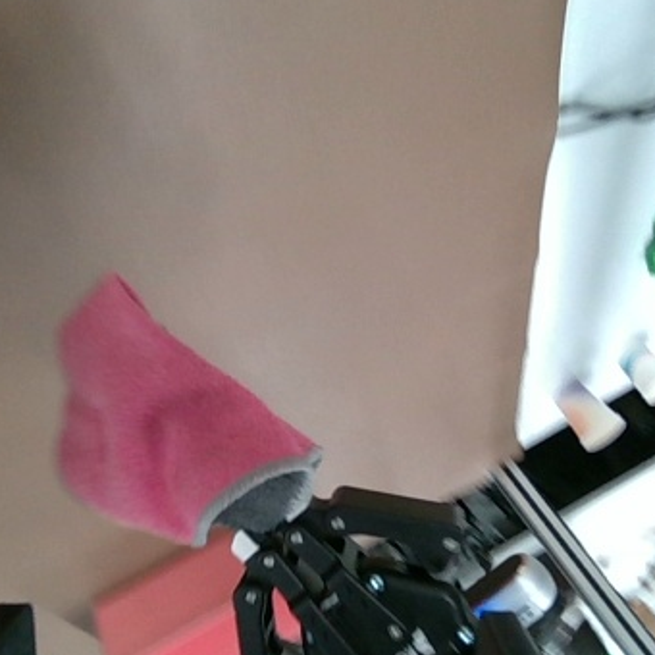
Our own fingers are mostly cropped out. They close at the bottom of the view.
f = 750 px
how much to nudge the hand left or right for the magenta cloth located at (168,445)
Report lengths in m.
left 0.053
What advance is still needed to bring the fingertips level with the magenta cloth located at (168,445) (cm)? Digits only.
18.1
